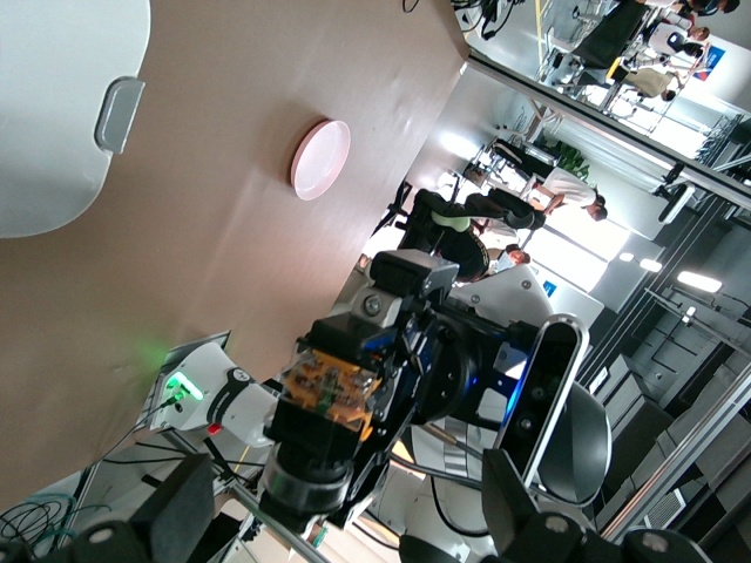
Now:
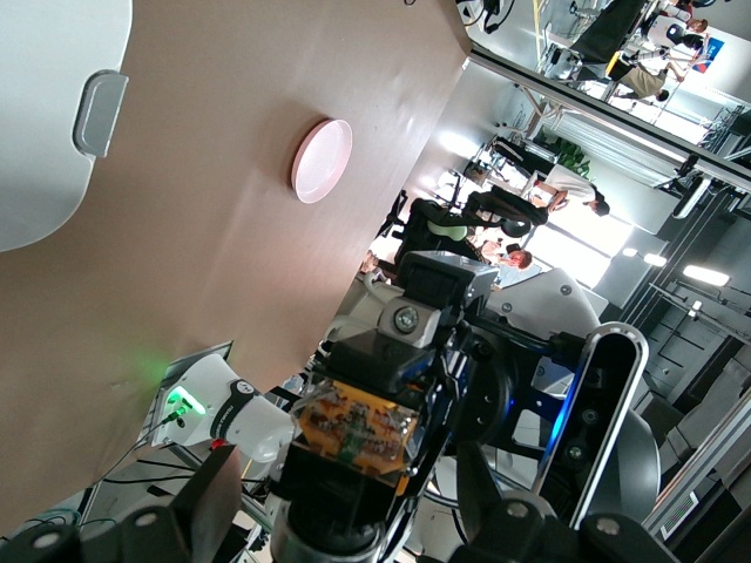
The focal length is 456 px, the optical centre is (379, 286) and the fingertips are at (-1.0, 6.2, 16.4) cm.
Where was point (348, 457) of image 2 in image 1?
[323, 409]
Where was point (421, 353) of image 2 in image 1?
[384, 331]
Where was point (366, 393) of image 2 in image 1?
[337, 359]
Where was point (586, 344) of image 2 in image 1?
[538, 331]
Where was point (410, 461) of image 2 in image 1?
[371, 413]
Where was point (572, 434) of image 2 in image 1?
[523, 408]
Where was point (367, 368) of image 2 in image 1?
[339, 340]
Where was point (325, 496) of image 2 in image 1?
[305, 439]
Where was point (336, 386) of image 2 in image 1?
[314, 354]
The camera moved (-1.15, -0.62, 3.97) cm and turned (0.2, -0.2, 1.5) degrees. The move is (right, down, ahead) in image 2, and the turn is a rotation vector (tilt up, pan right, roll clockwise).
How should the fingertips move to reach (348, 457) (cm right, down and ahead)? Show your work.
In image 1: (323, 409)
Lens distortion: small
Corrected for the turn = (323, 409) rotated by (-0.2, 0.2, -1.5) degrees = (328, 412)
Disparity in y = 412 - 457 = -45 px
Pixels from centre = 412 - 286 = 126 px
Depth = (focal length × move down - pixels from centre × move ahead) / disparity = (456 × (-0.62) - 126 × 3.97) / (-45) = (-282.72 - 500.22) / (-45) = -782.94 / (-45) = 17.4 cm
Right of the camera = (x - centre x) × depth / focal length = (348 - 379) × 17.4 / 456 = -1.2 cm
Down from the camera = (y - centre y) × depth / focal length = (457 - 286) × 17.4 / 456 = 6.5 cm
Offset = (right, down, depth) - fingertips = (-1.2, 6.5, 17.4) - (-1.0, 6.2, 16.4) = (-0.2, 0.3, 1.0) cm
Between the fingers? maybe
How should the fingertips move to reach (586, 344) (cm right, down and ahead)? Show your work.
In image 1: (538, 331)
Lens distortion: small
Corrected for the turn = (538, 331) rotated by (-0.2, 0.2, -1.5) degrees = (541, 328)
Disparity in x = 541 - 586 = -45 px
Pixels from centre = 541 - 379 = 162 px
Depth = (focal length × move right - pixels from centre × move ahead) / disparity = (456 × (-1.15) - 162 × 3.97) / (-45) = (-524.4 - 643.14) / (-45) = -1167.54 / (-45) = 25.9 cm
Right of the camera = (x - centre x) × depth / focal length = (586 - 379) × 25.9 / 456 = 11.8 cm
Down from the camera = (y - centre y) × depth / focal length = (344 - 286) × 25.9 / 456 = 3.3 cm
Offset = (right, down, depth) - fingertips = (11.8, 3.3, 25.9) - (-1.0, 6.2, 16.4) = (12.8, -2.9, 9.5) cm
Between the fingers? no
